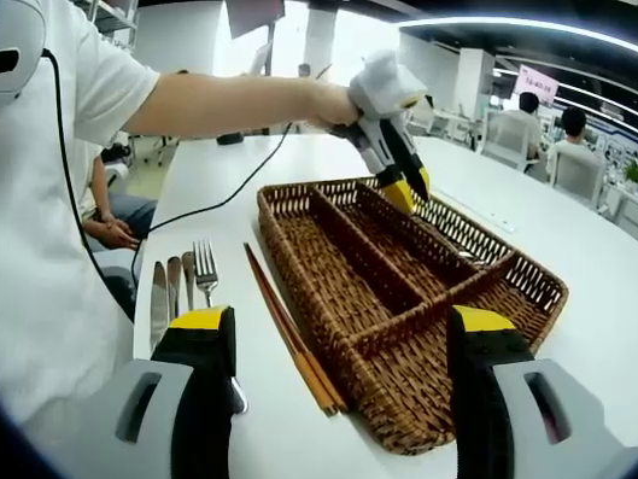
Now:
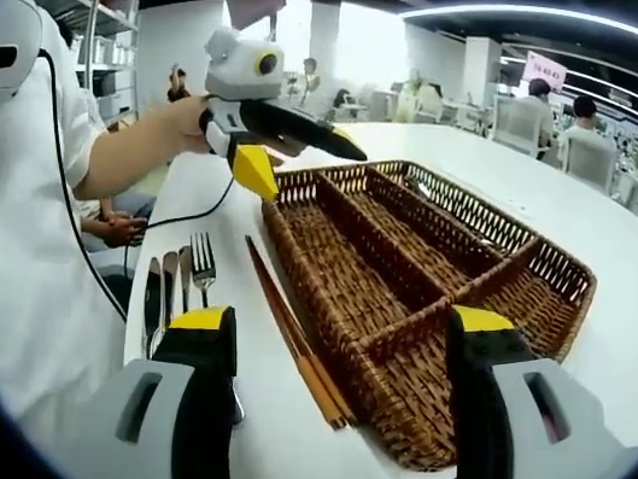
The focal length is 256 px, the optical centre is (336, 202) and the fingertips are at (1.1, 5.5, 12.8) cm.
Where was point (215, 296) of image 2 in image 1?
[217, 299]
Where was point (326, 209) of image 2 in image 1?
[318, 220]
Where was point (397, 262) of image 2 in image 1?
[382, 271]
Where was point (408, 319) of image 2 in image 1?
[391, 321]
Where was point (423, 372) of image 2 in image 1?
[405, 368]
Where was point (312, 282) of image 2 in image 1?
[309, 288]
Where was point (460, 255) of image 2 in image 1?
[440, 266]
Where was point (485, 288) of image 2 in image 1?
[461, 297]
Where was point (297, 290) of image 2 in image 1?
[293, 294]
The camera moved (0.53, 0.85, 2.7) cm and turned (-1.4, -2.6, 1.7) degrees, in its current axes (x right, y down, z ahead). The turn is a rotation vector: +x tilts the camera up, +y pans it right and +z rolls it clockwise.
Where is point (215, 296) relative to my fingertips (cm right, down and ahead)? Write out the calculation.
Match in image 1: (217, 299)
Lens distortion: large, but it has little effect on this depth
With the camera's turn undone = (217, 299) rotated by (1.4, 2.6, -1.7) degrees = (235, 293)
Shift in x = 235 - 215 = 20 px
Pixels from centre = 235 - 336 = -101 px
Depth = (focal length * move right - pixels from centre * move ahead) / shift = (256 * 0.53 - (-101) * 2.7) / 20 = (135.68 - (-272.7)) / 20 = 408.38 / 20 = 20.4 cm
Right of the camera: about -11.1 cm
Down from the camera: about 8.7 cm
Offset = (right, down, depth) - fingertips = (-11.1, 8.7, 20.4) - (1.1, 5.5, 12.8) = (-12.2, 3.2, 7.6) cm
Between the fingers? no
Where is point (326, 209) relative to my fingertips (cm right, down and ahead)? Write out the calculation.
Match in image 1: (318, 220)
Lens distortion: small
With the camera's turn undone = (318, 220) rotated by (1.4, 2.6, -1.7) degrees = (330, 214)
Shift in y = 214 - 209 = 5 px, too small to triangulate
Depth by eye: about 33.8 cm
Right of the camera = (x - centre x) * depth / focal length = (326 - 336) * 33.8 / 256 = -1.3 cm
Down from the camera = (y - centre y) * depth / focal length = (209 - 202) * 33.8 / 256 = 0.9 cm
Offset = (right, down, depth) - fingertips = (-1.3, 0.9, 33.8) - (1.1, 5.5, 12.8) = (-2.4, -4.6, 21.0) cm
Between the fingers? no
